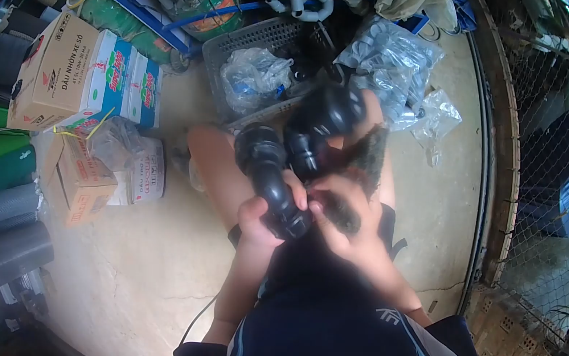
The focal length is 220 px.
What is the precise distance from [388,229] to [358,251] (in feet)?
0.905

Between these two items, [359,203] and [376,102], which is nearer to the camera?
[359,203]

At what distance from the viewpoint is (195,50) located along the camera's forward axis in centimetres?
94.1

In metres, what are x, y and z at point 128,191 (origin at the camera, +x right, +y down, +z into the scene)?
(-0.658, 0.046, 0.777)

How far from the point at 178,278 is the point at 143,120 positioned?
832 mm

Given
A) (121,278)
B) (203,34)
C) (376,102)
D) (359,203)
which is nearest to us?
(359,203)

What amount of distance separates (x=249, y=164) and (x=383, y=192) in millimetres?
343

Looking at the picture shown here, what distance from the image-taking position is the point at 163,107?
101.4cm

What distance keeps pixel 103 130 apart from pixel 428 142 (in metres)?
1.407

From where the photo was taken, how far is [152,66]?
89.8 centimetres

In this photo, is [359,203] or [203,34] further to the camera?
[203,34]

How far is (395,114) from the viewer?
24.32 inches

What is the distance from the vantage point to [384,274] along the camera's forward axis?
0.258 meters

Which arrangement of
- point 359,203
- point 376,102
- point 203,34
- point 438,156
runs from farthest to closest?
point 438,156, point 203,34, point 376,102, point 359,203

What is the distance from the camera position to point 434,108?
0.880 meters

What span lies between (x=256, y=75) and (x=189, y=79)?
435 mm

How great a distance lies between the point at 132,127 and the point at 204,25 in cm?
50.9

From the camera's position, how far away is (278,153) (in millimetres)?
219

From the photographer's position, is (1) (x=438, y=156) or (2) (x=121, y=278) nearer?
(1) (x=438, y=156)

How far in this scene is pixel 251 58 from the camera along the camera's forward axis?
2.789ft

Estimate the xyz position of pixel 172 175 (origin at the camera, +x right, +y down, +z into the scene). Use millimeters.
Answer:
(-535, -18, 978)

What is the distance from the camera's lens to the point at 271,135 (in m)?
0.217

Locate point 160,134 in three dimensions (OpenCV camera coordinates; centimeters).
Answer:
(-62.9, -23.1, 100.1)
